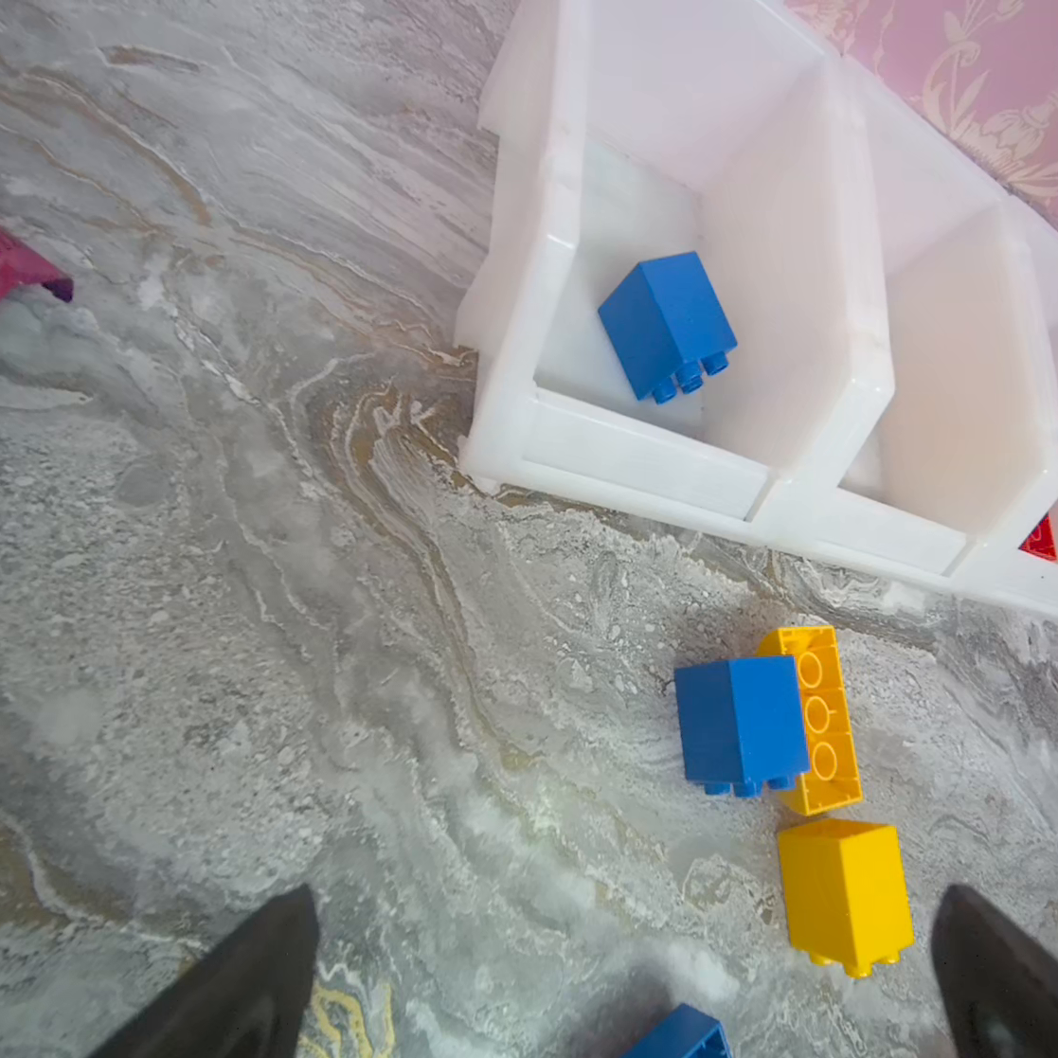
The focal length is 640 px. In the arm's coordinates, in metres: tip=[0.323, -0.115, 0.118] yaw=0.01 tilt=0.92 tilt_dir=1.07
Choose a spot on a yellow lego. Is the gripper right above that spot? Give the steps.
Yellow lego: at (843, 862)
Where the gripper would land: (421, 848)
Offset right in the image ~ 0.138 m
Offset up in the image ~ -0.009 m
Image right, in the arm's axes = (cos(yaw), sin(yaw)) = (cos(0.01), sin(0.01)) = (1.000, 0.010)
Image up, in the arm's axes = (-sin(yaw), cos(yaw)) = (-0.010, 1.000)
Move = offset right * image right + offset up * image up = 0.138 * (1.000, 0.010) + (-0.009) * (-0.010, 1.000) = (0.138, -0.008) m
New position = tip + move = (0.323, -0.115) + (0.138, -0.008) = (0.461, -0.123) m
Distance to move = sqrt(0.138**2 + (-0.008)**2) = 0.138 m
Lined up (within 0.02 m)? 0.138 >= 0.02, so no
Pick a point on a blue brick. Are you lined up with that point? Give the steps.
Blue brick: at (736, 696)
Where the gripper would land: (421, 848)
Offset right in the image ~ 0.091 m
Offset up in the image ~ 0.041 m
Image right, in the arm's axes = (cos(yaw), sin(yaw)) = (cos(0.01), sin(0.01)) = (1.000, 0.010)
Image up, in the arm's axes = (-sin(yaw), cos(yaw)) = (-0.010, 1.000)
Move = offset right * image right + offset up * image up = 0.091 * (1.000, 0.010) + 0.041 * (-0.010, 1.000) = (0.091, 0.042) m
New position = tip + move = (0.323, -0.115) + (0.091, 0.042) = (0.414, -0.073) m
Distance to move = sqrt(0.091**2 + 0.042**2) = 0.100 m
Lined up (within 0.02 m)? 0.100 >= 0.02, so no
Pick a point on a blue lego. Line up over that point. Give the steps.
Blue lego: at (660, 313)
Where the gripper would land: (421, 848)
Offset right in the image ~ 0.060 m
Offset up in the image ~ 0.167 m
Image right, in the arm's axes = (cos(yaw), sin(yaw)) = (cos(0.01), sin(0.01)) = (1.000, 0.010)
Image up, in the arm's axes = (-sin(yaw), cos(yaw)) = (-0.010, 1.000)
Move = offset right * image right + offset up * image up = 0.060 * (1.000, 0.010) + 0.167 * (-0.010, 1.000) = (0.058, 0.168) m
New position = tip + move = (0.323, -0.115) + (0.058, 0.168) = (0.381, 0.053) m
Distance to move = sqrt(0.058**2 + 0.168**2) = 0.178 m
Lined up already (within 0.02 m)? 0.178 >= 0.02, so no
